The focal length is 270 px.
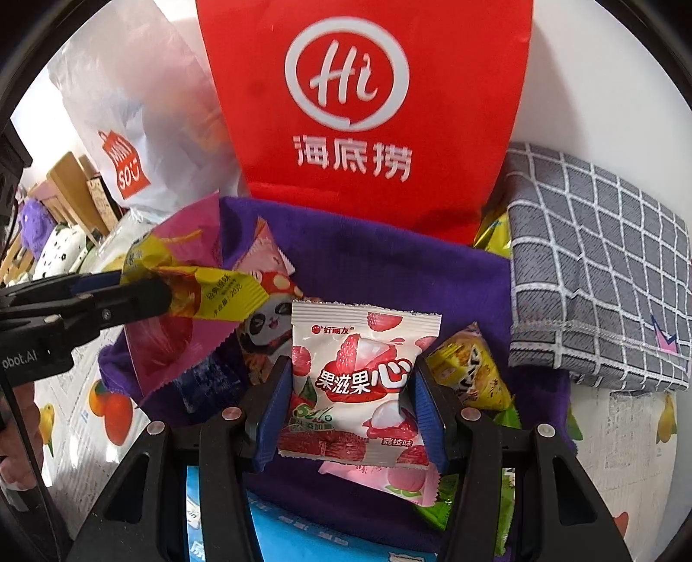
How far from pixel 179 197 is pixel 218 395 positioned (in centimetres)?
21.6

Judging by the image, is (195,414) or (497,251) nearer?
(195,414)

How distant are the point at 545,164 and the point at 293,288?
0.268 m

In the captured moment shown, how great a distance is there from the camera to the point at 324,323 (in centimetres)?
11.3

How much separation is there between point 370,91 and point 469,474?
7.53 inches

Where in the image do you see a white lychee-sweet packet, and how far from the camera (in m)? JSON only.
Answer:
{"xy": [359, 381], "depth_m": 0.102}

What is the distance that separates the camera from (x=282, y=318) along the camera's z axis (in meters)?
0.165

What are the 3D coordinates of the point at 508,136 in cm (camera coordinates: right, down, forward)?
(10.2, -10.2, 12.9)

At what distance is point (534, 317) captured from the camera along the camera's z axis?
145 millimetres

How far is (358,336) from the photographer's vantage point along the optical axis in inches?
4.38

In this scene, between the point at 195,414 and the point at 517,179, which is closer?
the point at 195,414

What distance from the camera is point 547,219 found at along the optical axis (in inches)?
6.77

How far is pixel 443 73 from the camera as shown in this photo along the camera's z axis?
0.108 meters

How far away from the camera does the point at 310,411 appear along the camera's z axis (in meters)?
0.100

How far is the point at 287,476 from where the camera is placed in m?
0.133

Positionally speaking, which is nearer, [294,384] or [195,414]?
[294,384]

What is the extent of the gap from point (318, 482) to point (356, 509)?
30 mm

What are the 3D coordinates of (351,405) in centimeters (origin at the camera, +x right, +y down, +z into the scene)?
(0.0, 4.3, 9.7)
